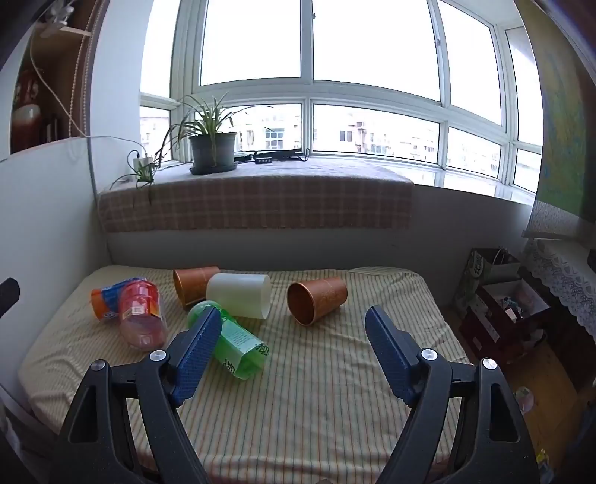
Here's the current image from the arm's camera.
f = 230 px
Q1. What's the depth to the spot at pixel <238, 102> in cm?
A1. 105.0 centimetres

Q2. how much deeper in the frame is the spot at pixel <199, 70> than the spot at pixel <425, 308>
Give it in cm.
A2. 55.6 centimetres

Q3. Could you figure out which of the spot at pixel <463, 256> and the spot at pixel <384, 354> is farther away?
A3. the spot at pixel <463, 256>

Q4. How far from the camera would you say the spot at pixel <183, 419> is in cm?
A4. 19.6 centimetres

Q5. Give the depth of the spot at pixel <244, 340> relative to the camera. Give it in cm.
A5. 26.0 centimetres

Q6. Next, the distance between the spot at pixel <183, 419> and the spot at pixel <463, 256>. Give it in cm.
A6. 84.5 centimetres

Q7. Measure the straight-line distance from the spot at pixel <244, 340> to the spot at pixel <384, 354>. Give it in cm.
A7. 21.1 centimetres

